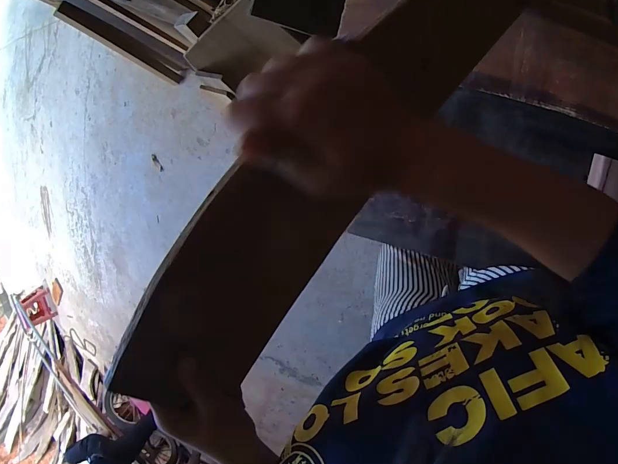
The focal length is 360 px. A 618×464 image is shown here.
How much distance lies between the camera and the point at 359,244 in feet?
4.790

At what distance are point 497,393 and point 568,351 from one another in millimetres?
57

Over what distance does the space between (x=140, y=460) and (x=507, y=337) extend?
2747 mm

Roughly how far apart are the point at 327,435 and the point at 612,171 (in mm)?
469

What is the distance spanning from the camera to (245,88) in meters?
0.202

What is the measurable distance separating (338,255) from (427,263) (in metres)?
0.873

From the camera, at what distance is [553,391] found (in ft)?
0.526

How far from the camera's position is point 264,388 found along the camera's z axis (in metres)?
2.084

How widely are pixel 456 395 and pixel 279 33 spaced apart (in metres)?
0.833

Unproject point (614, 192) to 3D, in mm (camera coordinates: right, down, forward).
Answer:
(402, -62, 347)

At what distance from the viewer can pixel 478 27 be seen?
30.2 centimetres

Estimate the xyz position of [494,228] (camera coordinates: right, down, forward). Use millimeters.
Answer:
(139, -4, 244)

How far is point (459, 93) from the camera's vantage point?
0.453 meters

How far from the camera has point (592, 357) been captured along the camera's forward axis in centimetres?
16.0

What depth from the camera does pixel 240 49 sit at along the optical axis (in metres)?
0.789

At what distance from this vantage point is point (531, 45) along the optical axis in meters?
0.369

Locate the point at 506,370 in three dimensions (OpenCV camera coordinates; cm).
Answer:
(12.2, 8.9, 18.9)
